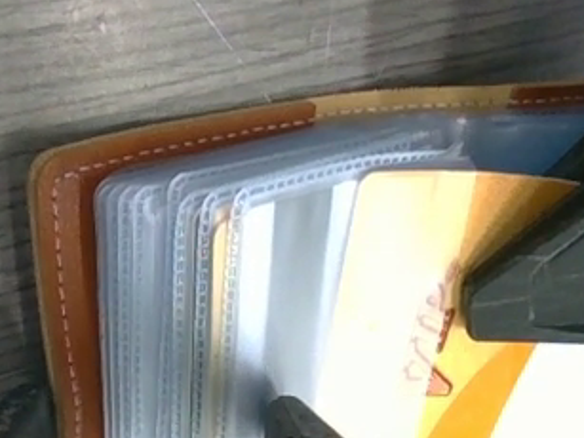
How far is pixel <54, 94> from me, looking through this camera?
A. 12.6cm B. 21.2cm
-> A.
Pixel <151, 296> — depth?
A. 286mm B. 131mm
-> B.
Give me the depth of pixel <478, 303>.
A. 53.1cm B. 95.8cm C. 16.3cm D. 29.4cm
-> C.
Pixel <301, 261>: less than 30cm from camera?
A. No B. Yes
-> B.
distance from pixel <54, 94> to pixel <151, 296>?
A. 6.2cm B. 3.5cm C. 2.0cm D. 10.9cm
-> B.
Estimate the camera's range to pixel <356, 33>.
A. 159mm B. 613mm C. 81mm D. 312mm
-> A.
